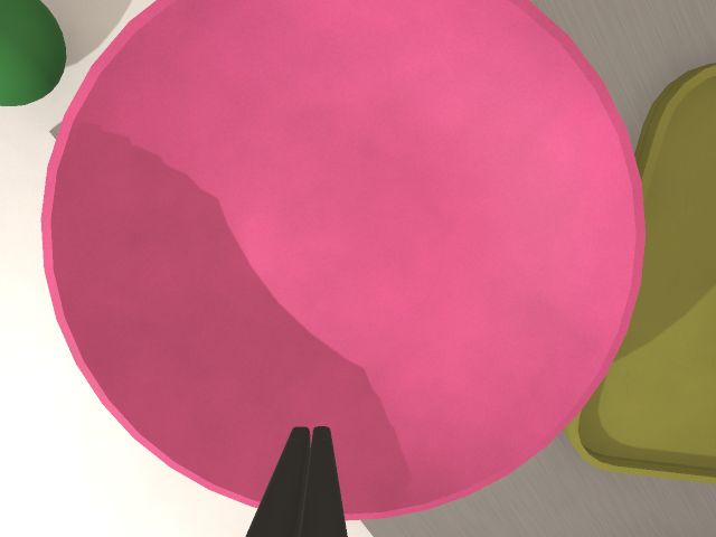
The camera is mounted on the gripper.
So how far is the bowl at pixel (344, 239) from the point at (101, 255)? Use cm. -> I get 8.8 centimeters.
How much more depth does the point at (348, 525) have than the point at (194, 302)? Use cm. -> I'd say 4.6 centimeters.
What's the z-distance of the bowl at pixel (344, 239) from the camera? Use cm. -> Somewhere near 20.4 centimeters.
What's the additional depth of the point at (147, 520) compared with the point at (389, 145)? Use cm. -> The gap is 5.6 centimeters.
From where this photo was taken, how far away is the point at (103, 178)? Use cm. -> That's 17.2 centimeters.
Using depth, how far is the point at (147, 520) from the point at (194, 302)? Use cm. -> ~12.2 centimeters
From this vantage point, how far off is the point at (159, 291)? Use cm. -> The depth is 19.7 centimeters.
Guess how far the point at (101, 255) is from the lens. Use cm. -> I'd say 18.0 centimeters.
